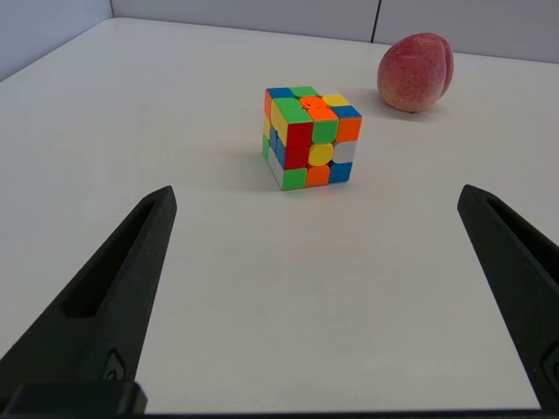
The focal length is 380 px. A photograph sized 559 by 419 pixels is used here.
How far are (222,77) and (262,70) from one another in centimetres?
5.5

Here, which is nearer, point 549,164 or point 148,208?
point 148,208

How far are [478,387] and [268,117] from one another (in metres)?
0.215

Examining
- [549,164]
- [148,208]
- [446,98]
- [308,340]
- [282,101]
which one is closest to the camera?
[148,208]

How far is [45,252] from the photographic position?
0.741 feet

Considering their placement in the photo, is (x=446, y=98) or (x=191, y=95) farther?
(x=446, y=98)

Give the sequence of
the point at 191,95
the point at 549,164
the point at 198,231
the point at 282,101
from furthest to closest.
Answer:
the point at 191,95
the point at 549,164
the point at 282,101
the point at 198,231

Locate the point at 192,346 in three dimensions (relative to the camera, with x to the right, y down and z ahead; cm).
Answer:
(-4.3, 6.7, 18.4)

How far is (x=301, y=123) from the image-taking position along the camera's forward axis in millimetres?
248

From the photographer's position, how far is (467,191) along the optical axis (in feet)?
0.378

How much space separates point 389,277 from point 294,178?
100 mm

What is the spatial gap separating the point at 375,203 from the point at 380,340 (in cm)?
11.3

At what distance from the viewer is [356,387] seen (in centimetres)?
17.2

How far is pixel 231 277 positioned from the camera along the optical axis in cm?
21.8

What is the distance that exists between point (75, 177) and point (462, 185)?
301 mm

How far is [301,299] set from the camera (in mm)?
209

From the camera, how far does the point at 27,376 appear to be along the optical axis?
0.062m

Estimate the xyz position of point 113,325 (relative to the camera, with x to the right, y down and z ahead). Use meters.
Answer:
(-0.033, 0.023, 0.076)

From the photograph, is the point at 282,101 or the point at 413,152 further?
the point at 413,152

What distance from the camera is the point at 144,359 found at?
17.8cm

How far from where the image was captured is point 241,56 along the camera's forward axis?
500 millimetres

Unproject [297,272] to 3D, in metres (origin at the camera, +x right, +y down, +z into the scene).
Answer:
(0.011, 0.037, 0.224)

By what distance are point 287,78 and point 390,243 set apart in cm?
27.9
